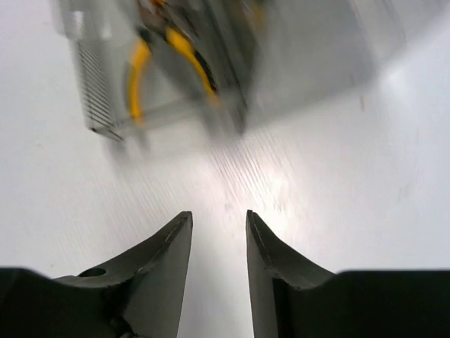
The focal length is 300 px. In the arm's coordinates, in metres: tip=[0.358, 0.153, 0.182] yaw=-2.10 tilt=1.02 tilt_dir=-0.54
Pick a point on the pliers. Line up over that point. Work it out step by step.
Pliers: pixel (159, 23)
Where the gripper would land: (222, 222)
Offset right in the image ≈ -0.060 m
Offset up in the image ≈ 0.179 m
Image right, in the arm's axes = (cos(yaw), sin(yaw)) = (cos(-2.10), sin(-2.10)) = (-0.505, -0.863)
Image up, in the arm's axes = (-sin(yaw), cos(yaw)) = (0.863, -0.505)
Move = offset right × image right + offset up × image up = -0.060 × (-0.505, -0.863) + 0.179 × (0.863, -0.505) = (0.185, -0.039) m
Target = tip + move = (0.358, 0.153) + (0.185, -0.039) = (0.543, 0.114) m
Distance to move = √(0.185² + (-0.039)²) = 0.189 m
Lined up already (within 0.02 m)? 0.189 ≥ 0.02, so no
